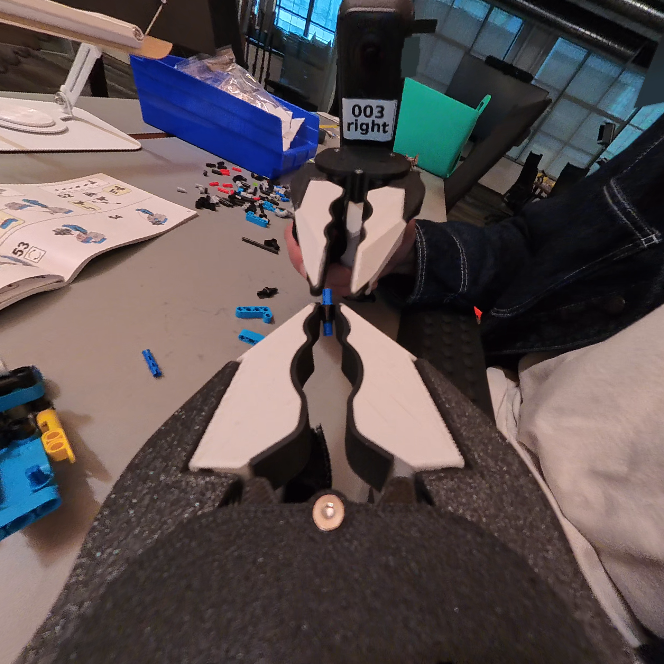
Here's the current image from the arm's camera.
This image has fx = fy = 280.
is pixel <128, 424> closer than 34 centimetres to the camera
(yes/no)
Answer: yes
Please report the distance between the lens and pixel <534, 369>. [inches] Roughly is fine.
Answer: 13 inches
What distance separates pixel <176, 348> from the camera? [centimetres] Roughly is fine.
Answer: 21 centimetres
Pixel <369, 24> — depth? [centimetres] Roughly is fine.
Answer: 16 centimetres
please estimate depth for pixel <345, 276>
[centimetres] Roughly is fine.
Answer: 24 centimetres
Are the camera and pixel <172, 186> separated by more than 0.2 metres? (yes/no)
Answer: yes
